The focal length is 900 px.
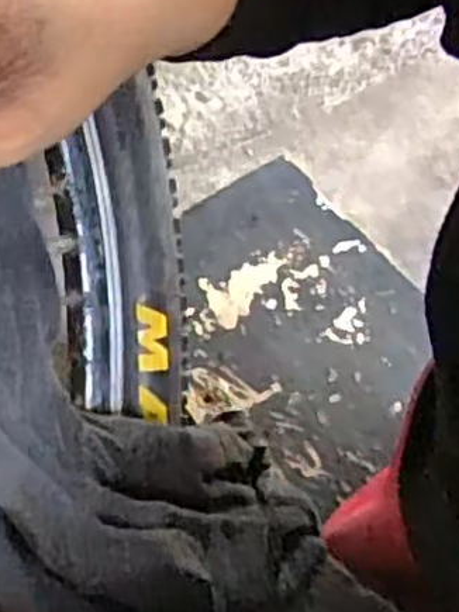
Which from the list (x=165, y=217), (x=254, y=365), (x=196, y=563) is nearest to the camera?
(x=196, y=563)

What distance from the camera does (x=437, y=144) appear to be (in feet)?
5.71

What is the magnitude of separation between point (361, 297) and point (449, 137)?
928 millimetres

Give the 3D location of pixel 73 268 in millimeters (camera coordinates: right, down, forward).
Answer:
(-71, -17, 410)

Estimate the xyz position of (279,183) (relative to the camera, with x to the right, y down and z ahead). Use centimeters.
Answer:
(5.4, -13.3, 97.2)

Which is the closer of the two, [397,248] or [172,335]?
[172,335]

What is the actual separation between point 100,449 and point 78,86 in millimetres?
208

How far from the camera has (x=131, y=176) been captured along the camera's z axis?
417mm

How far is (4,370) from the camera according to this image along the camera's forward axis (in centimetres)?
30.4

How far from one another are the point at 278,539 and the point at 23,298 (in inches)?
8.45

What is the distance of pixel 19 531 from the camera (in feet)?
1.00

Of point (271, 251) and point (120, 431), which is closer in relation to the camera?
point (120, 431)

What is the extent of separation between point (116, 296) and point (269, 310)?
19.10 inches

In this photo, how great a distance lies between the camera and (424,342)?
91.0 cm

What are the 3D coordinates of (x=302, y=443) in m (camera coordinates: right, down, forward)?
(0.064, 0.122, 0.843)

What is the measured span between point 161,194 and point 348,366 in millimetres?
487

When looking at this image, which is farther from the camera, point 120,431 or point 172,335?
point 172,335

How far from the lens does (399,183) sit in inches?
68.33

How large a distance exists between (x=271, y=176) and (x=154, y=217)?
554 millimetres

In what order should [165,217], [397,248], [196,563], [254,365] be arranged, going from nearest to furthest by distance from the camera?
1. [196,563]
2. [165,217]
3. [254,365]
4. [397,248]

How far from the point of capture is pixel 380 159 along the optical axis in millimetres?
1717

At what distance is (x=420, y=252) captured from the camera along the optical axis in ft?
5.49

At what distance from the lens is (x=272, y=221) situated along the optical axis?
3.096ft
